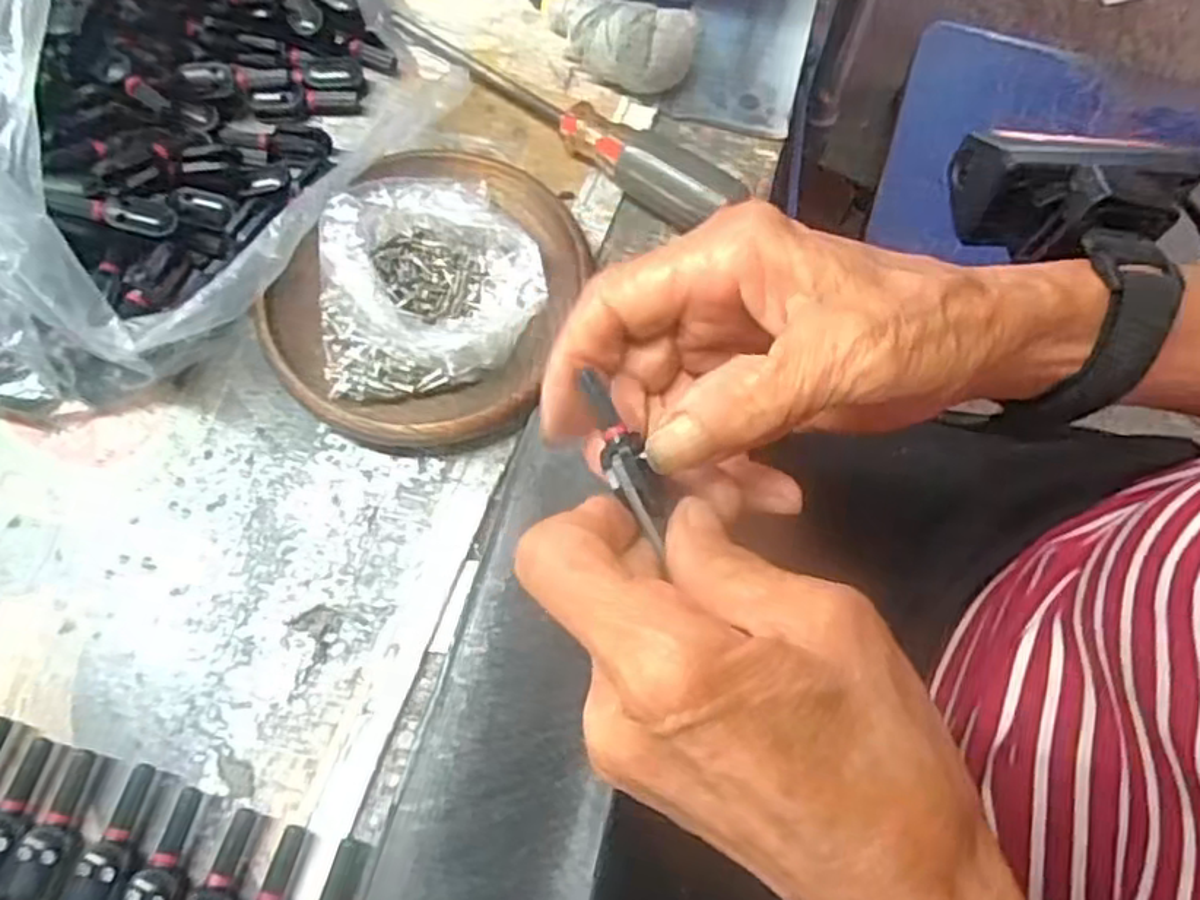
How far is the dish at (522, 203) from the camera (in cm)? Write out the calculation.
Edge pixels: (533, 176), (340, 434)
Real span ≈ 10.9 cm
Apparent span = sqrt((533 - 340)^2 + (434 - 176)^2) = 322 px
Focal length ≈ 850 px
Distance from the camera = focal length * real span / apparent span = 850 * 10.9 / 322 = 28.8 cm
